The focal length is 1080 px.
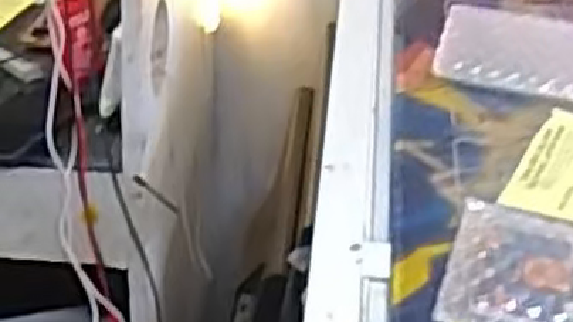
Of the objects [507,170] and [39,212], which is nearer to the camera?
[507,170]

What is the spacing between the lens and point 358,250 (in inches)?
21.47

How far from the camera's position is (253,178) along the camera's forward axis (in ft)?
5.115

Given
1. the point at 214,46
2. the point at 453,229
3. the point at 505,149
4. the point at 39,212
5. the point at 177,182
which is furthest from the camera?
the point at 214,46

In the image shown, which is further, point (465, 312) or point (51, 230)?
point (51, 230)

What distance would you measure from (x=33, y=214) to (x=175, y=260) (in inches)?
9.94

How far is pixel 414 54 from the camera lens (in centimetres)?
68.7

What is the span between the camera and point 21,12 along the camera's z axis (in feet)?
4.195

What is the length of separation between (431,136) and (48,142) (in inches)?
20.32

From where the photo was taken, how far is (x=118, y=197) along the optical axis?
1.064m

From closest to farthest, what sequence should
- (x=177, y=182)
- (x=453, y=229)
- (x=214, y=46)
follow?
(x=453, y=229) < (x=177, y=182) < (x=214, y=46)

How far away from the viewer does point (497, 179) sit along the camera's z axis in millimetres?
590

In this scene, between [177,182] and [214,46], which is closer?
[177,182]

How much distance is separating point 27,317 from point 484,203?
3.453ft

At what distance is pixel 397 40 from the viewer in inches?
27.69

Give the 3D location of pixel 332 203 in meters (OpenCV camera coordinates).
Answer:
(0.024, 0.022, 0.574)

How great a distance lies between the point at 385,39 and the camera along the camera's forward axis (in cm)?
70.7

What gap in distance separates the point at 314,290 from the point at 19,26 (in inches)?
32.00

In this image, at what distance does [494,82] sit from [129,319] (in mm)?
631

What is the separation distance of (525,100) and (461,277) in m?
0.169

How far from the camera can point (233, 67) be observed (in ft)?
4.684

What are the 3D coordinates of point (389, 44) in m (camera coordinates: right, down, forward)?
(0.067, -0.075, 0.704)

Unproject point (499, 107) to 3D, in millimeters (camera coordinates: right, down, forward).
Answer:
(126, -32, 648)
